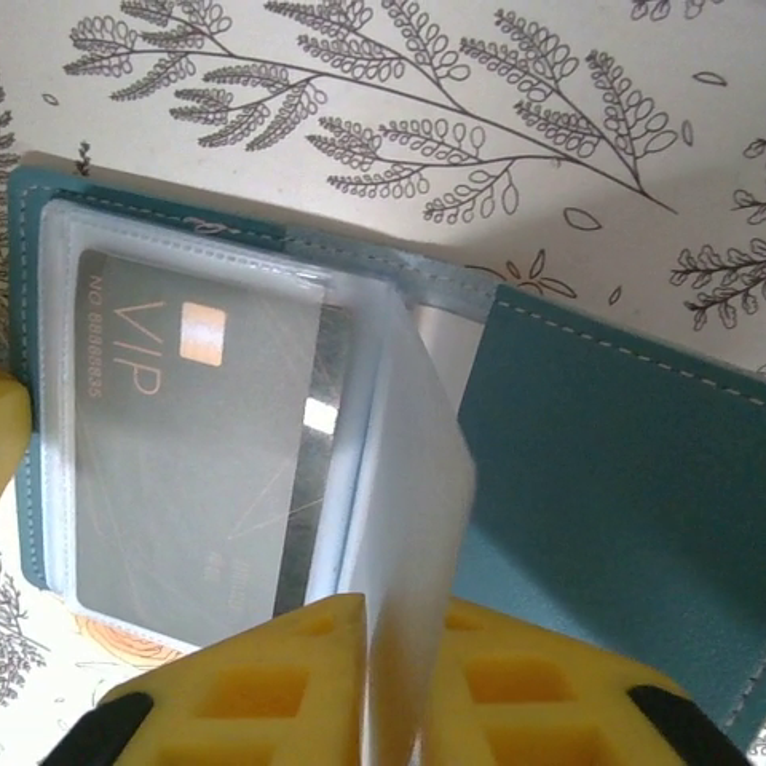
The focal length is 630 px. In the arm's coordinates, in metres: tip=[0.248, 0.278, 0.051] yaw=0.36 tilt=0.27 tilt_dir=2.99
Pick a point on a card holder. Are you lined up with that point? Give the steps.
Card holder: pixel (647, 479)
Spot straight below the gripper: (387, 619)
Error right in the picture ~ 0.036 m
Error up in the picture ~ 0.022 m
Picture right, in the arm's axes = (cos(yaw), sin(yaw)) = (cos(0.36), sin(0.36)) = (0.936, 0.352)
Picture up, in the arm's axes = (-sin(yaw), cos(yaw)) = (-0.352, 0.936)
Move = error right * picture right + error up * picture up = 0.036 * (0.936, 0.352) + 0.022 * (-0.352, 0.936) = (0.026, 0.033) m
Goal = tip + move = (0.248, 0.278) + (0.026, 0.033) = (0.274, 0.311) m
Distance to move = sqrt(0.026**2 + 0.033**2) = 0.042 m
Lined up (within 0.02 m)? 0.042 >= 0.02, so no
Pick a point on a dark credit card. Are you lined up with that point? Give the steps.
Dark credit card: pixel (184, 463)
Spot straight below the gripper: (387, 619)
Error right in the picture ~ -0.048 m
Error up in the picture ~ 0.008 m
Picture right, in the arm's axes = (cos(yaw), sin(yaw)) = (cos(0.36), sin(0.36)) = (0.936, 0.352)
Picture up, in the arm's axes = (-sin(yaw), cos(yaw)) = (-0.352, 0.936)
Move = error right * picture right + error up * picture up = -0.048 * (0.936, 0.352) + 0.008 * (-0.352, 0.936) = (-0.048, -0.009) m
Goal = tip + move = (0.248, 0.278) + (-0.048, -0.009) = (0.200, 0.269) m
Distance to move = sqrt((-0.048)**2 + (-0.009)**2) = 0.049 m
Lined up (within 0.02 m)? 0.049 >= 0.02, so no
